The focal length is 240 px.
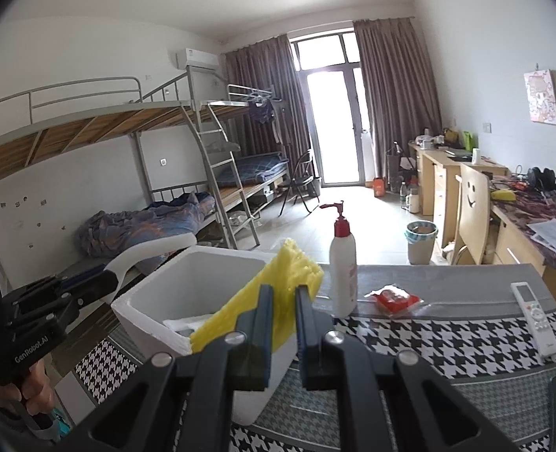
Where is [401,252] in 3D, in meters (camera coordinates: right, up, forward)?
(1.042, -0.224, 1.837)

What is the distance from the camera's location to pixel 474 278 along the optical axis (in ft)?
1.209

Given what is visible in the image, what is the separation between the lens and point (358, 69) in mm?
3062

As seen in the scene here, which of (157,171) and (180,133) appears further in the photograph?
(180,133)

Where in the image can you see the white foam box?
(173, 296)

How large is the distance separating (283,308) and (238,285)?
224 millimetres

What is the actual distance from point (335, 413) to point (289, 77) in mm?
4061

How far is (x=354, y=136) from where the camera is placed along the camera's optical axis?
11.640 ft

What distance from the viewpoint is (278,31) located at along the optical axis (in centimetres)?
304.0

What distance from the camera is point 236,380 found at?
2.47 inches

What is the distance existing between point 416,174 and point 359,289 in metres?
2.787

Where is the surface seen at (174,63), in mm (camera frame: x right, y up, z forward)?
(-1500, 2328, 2651)

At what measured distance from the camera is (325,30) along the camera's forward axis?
9.304 feet

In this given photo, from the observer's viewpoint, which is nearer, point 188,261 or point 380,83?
point 188,261

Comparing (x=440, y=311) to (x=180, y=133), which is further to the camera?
(x=180, y=133)

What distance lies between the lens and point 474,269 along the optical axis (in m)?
0.391

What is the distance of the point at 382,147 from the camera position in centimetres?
325.2

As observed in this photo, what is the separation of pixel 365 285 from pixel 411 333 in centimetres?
15.5
